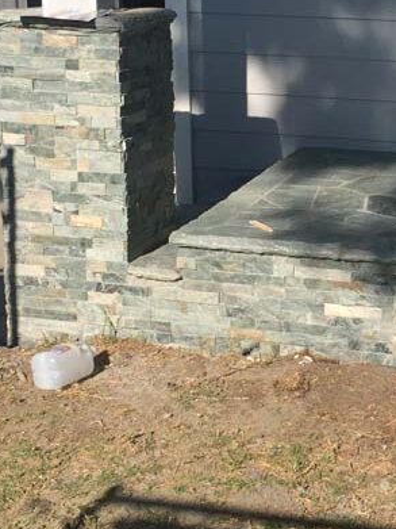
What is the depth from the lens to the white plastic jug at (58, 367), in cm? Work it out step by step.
Edge pixels: (30, 376), (95, 355)
Actual size parallel to the image plane ≈ 26.7 cm
Apparent size = √((95 - 30)² + (376 - 355)²) = 68 px
Focal length ≈ 1190 px
Depth = focal length × actual size / apparent size = 1190 × 26.7 / 68 = 467.2 cm
